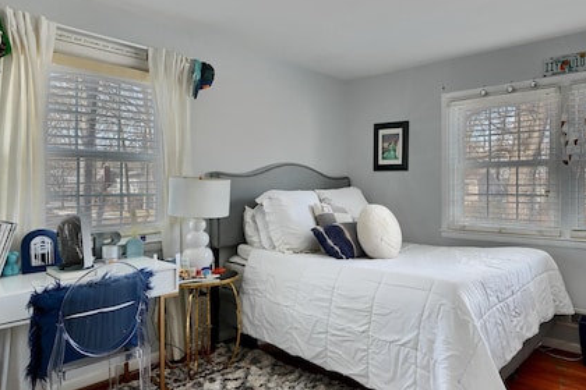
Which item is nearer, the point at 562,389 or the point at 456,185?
the point at 562,389

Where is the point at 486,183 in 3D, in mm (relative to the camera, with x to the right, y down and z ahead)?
(1632, -99, 3327)

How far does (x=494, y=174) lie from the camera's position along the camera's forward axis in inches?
129

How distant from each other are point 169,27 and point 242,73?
0.63 metres

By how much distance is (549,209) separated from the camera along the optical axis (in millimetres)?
2966

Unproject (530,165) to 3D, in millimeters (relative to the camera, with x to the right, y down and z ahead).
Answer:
(1875, -235, 3052)

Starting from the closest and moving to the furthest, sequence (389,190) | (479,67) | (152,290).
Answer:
1. (152,290)
2. (479,67)
3. (389,190)

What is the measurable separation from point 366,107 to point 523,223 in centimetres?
191

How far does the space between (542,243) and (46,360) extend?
3.11 meters

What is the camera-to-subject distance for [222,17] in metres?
2.90

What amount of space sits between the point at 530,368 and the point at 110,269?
2.66 metres

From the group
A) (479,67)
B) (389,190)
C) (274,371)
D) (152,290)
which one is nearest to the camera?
(152,290)

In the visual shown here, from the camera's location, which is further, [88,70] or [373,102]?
[373,102]

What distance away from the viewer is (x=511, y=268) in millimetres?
2337

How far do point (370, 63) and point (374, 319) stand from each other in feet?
8.12

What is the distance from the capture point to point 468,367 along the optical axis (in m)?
1.78

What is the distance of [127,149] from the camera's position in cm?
290

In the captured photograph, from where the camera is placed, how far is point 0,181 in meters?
2.40

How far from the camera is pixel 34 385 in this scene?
6.66ft

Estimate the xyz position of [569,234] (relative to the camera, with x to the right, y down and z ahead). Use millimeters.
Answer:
(2052, 298, 2851)

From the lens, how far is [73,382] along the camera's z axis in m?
2.70

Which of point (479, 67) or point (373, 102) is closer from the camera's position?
point (479, 67)

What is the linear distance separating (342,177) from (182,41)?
6.54ft
